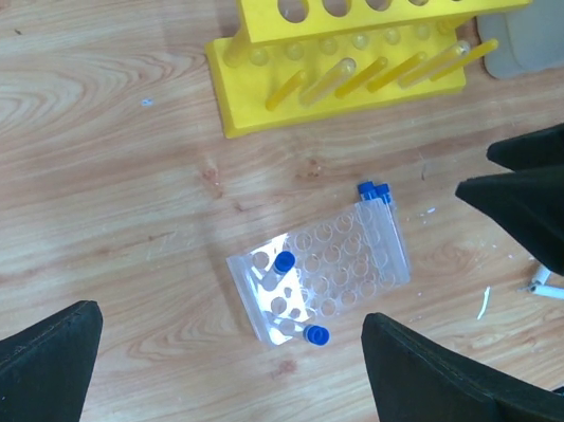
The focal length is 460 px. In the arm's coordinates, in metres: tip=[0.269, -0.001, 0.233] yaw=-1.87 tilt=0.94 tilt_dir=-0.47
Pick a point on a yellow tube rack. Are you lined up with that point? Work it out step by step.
Yellow tube rack: pixel (399, 41)
Spot straight below the gripper: (169, 292)
Offset right in the image: about 0.195 m
Offset up in the image: about 0.223 m
Image right, in the arm's axes = (cos(yaw), sin(yaw)) = (cos(-1.87), sin(-1.87)) = (-0.295, -0.956)
Image up, in the arm's axes = (-sin(yaw), cos(yaw)) = (0.956, -0.295)
Move = offset right * image right + offset up * image up = 0.195 * (-0.295, -0.956) + 0.223 * (0.956, -0.295) = (0.156, -0.252) m
New position = tip + move = (0.269, -0.001) + (0.156, -0.252) = (0.425, -0.253) m
Distance to move = sqrt(0.156^2 + (-0.252)^2) = 0.296 m
Lined up (within 0.02 m)? 0.296 >= 0.02, so no
